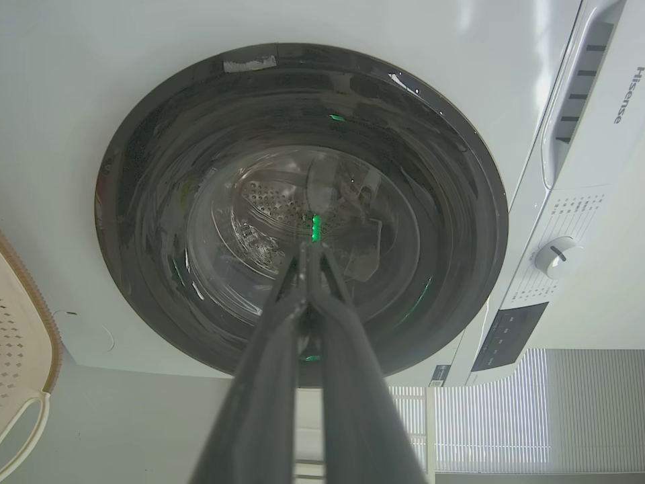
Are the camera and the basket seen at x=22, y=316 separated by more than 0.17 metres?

Yes.

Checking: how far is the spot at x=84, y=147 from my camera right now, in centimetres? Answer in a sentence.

Along the camera's viewing axis, the spot at x=84, y=147 is 37.3 centimetres out.

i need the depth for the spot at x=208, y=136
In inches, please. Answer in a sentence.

Relative to the camera, the spot at x=208, y=136 sits at a depth of 13.2 inches.

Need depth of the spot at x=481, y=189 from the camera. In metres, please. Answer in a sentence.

The camera sees the spot at x=481, y=189 at a depth of 0.356 metres.

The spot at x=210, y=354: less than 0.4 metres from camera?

No.

